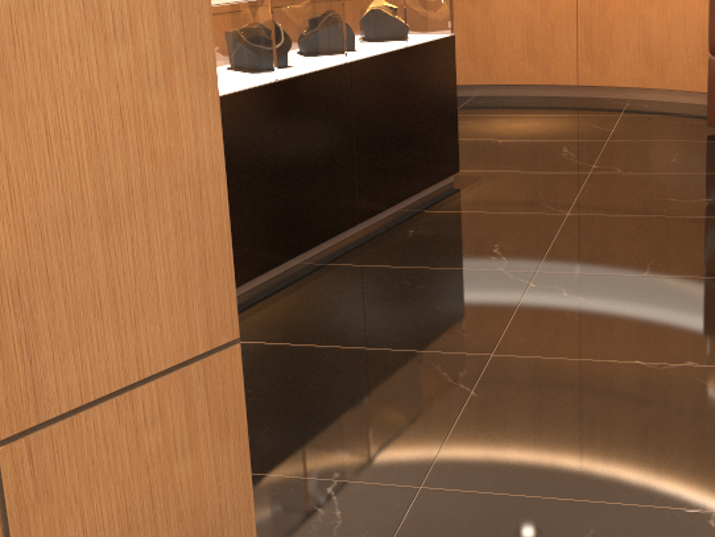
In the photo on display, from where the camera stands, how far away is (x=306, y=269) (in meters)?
5.25

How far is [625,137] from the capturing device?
780 cm

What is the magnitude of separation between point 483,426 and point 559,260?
1766mm

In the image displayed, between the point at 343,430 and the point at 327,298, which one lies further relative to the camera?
the point at 327,298

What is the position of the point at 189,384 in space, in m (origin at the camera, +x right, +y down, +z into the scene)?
(-0.23, 0.16, 1.60)

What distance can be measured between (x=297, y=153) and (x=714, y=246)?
1.93 m

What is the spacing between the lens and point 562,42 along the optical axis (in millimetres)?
9501

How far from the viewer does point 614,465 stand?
325 centimetres

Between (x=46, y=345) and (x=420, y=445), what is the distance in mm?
2162

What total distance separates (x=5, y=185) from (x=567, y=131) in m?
7.13

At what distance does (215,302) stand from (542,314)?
118 inches

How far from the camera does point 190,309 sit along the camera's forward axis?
62.5 inches

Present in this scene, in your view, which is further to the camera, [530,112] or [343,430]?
[530,112]

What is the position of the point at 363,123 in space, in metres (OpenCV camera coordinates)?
(0.03, -0.71, 5.71)

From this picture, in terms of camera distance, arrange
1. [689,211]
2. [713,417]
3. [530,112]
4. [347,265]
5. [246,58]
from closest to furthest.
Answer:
[713,417] → [246,58] → [347,265] → [689,211] → [530,112]

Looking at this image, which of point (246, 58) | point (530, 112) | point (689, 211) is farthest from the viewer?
point (530, 112)

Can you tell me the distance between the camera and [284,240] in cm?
516

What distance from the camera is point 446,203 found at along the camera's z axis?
20.6 feet

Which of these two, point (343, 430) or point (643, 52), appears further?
point (643, 52)

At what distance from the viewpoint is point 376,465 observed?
3.35 meters

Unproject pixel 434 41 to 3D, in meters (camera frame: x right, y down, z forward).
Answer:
(0.42, -1.24, 6.34)

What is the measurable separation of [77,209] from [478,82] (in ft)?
28.5

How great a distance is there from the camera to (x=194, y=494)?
1.64m
